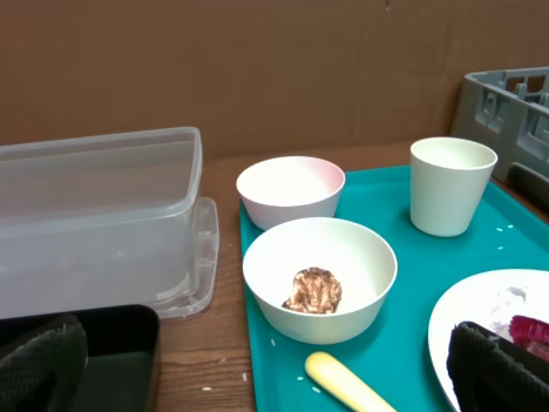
Left or right: in which direction does the small white cup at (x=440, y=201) need to move to be horizontally centred, with the camera kept still?
Answer:
Left.
Depth relative to the camera, the glossy teal tray at (x=386, y=355) vs the pale pink bowl at (x=289, y=187): closer or farther?
Answer:
Closer.
Vertically in the frame, which direction is the glossy teal tray at (x=386, y=355) from the pale pink bowl at (x=289, y=187): down or up?
Answer:
Down.
The pale pink bowl at (x=289, y=187) stays where it is. Does the small white cup need to be moved left or right to reach it?
Answer:
Left.
